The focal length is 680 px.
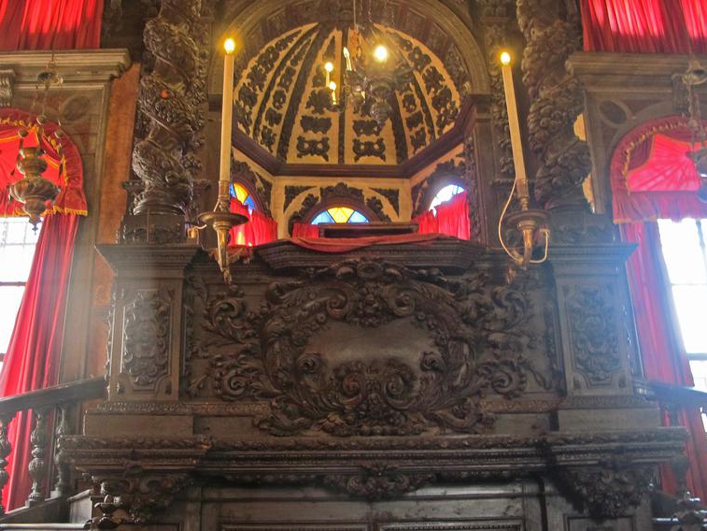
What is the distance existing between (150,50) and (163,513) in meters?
2.12

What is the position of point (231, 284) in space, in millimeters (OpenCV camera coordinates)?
(-530, 83, 2918)

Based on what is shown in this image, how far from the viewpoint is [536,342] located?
2.96m

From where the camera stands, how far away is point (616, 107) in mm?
6057

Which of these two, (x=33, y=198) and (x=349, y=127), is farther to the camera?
(x=349, y=127)

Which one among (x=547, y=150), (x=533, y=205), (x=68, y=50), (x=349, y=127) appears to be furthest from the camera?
(x=349, y=127)

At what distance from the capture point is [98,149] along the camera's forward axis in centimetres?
558

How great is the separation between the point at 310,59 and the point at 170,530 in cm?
558

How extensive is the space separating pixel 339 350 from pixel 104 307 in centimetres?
297

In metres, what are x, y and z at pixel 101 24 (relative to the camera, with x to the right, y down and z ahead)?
(-2.25, -2.14, 5.97)

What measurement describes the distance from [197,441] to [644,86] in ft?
17.3

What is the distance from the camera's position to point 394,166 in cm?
779

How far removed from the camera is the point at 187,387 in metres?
2.80

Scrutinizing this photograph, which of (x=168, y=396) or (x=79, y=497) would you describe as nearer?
(x=168, y=396)

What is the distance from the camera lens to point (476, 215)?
228 inches

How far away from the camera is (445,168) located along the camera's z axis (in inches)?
273

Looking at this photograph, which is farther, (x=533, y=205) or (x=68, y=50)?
(x=68, y=50)

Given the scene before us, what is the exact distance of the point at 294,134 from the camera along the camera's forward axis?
25.3ft

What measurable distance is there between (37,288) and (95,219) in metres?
0.70

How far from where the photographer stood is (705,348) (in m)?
5.88

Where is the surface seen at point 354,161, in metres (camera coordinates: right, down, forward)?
(0.01, -1.22, 7.93)

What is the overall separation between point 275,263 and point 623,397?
1.56m

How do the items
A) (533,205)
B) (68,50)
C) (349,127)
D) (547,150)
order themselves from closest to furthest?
(547,150), (533,205), (68,50), (349,127)
